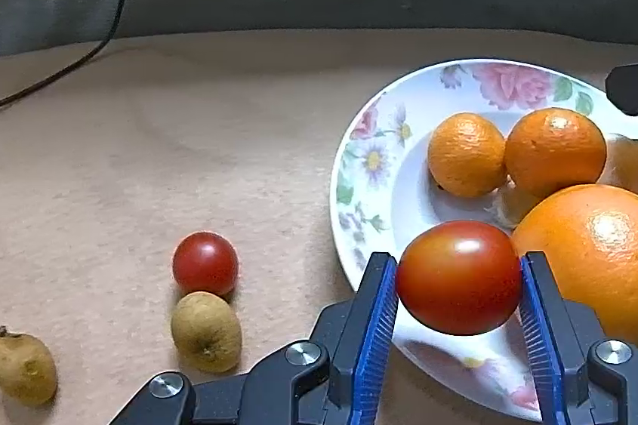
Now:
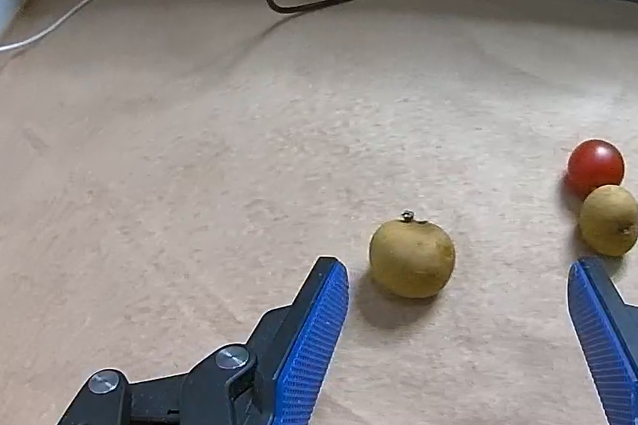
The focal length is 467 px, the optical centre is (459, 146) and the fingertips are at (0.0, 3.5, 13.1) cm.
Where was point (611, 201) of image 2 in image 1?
[189, 315]
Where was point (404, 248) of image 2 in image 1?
out of view
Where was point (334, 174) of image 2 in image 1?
out of view
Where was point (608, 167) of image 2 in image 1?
[211, 266]
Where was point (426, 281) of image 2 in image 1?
[22, 392]
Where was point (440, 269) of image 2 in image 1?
[26, 382]
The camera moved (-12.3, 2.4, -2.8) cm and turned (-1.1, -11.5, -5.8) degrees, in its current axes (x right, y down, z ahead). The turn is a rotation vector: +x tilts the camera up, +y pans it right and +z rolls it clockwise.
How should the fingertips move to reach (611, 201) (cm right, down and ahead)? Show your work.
In image 1: (189, 315)
Lens distortion: too large to triangulate
Estimated depth ≈ 16.9 cm
Right of the camera ≈ 5.8 cm
Down from the camera ≈ 2.1 cm
From the fingertips = (right, down, depth) − fingertips = (5.8, 2.1, 16.9) − (0.0, 3.5, 13.1) = (5.8, -1.4, 3.8) cm
Between the fingers? no
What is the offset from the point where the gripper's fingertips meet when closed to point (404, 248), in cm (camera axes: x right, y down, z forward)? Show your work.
In image 1: out of view, so can't triangulate
Estimated depth ≈ 14.1 cm
Right of the camera = (x − centre x) × depth ÷ focal length = (404 − 459) × 14.1 ÷ 467 = -1.7 cm
Down from the camera = (y − centre y) × depth ÷ focal length = (248 − 146) × 14.1 ÷ 467 = 3.1 cm
From the fingertips = (right, down, depth) − fingertips = (-1.7, 3.1, 14.1) − (0.0, 3.5, 13.1) = (-1.7, -0.4, 1.0) cm
Between the fingers? maybe
